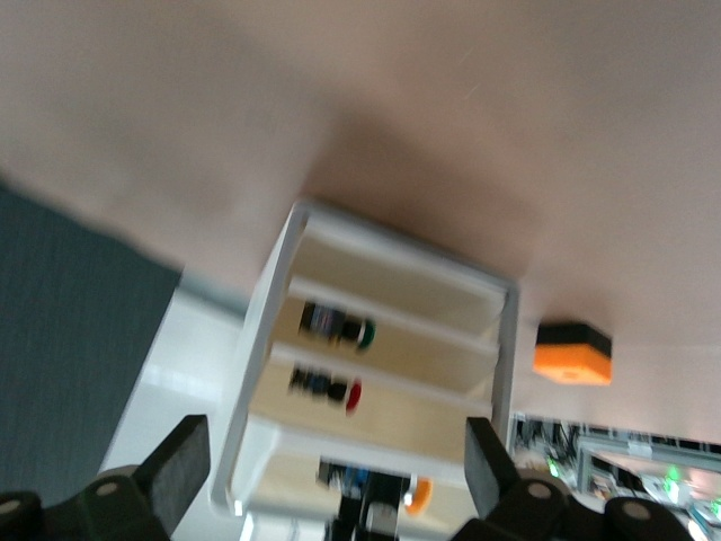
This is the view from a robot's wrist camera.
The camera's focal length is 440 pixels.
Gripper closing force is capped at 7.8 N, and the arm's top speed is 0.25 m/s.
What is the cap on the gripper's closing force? 7.8 N
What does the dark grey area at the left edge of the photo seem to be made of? Fabric or carpet-like material
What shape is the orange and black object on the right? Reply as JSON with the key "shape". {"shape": "block, roughly a box"}
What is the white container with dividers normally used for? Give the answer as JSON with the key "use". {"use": "holding and sorting small items"}
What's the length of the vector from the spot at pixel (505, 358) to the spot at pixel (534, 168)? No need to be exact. 24 centimetres
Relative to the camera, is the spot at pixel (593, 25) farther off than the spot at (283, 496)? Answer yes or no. no
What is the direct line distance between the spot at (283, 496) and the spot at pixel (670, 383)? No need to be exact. 69 centimetres
